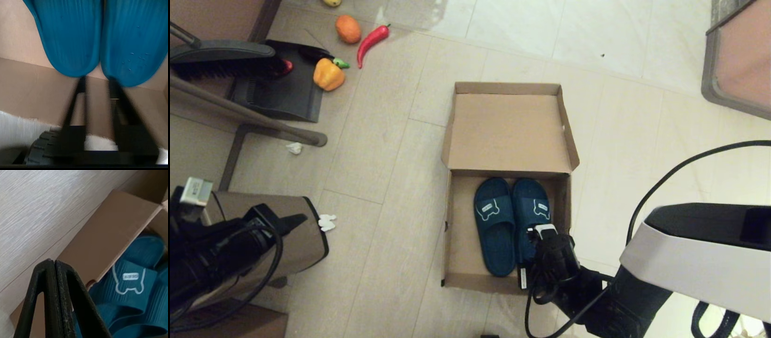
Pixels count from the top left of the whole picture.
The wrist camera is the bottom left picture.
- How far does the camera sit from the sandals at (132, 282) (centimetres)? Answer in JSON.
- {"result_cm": 52.7}
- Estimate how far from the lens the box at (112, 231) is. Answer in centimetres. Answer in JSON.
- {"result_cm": 44.6}
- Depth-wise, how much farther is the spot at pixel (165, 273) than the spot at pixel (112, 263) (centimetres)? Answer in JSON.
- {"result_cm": 17.5}
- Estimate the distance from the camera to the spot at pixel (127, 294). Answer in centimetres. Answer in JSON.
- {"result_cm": 52.0}
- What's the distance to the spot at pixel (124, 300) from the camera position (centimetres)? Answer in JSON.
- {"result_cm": 51.8}
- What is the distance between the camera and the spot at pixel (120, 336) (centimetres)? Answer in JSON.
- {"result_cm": 59.0}
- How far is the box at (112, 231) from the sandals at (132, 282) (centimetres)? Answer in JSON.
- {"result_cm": 12.5}
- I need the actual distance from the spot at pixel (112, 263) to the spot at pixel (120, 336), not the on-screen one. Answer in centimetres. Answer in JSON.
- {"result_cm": 24.5}
